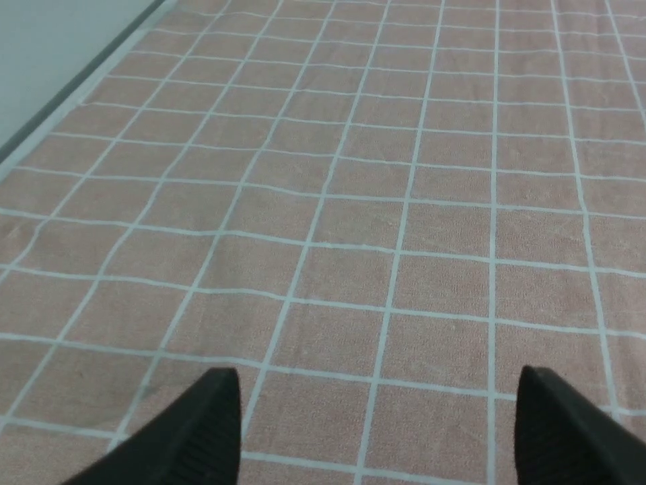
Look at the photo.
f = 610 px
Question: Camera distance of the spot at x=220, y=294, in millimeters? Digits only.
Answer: 293

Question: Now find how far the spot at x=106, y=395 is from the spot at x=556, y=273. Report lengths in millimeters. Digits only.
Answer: 210

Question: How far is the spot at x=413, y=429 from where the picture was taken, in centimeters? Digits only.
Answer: 23.3

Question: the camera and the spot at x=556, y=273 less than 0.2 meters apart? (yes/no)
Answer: No

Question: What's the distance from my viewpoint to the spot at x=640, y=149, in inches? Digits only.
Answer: 14.3

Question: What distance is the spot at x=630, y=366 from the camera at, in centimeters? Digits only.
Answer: 24.8

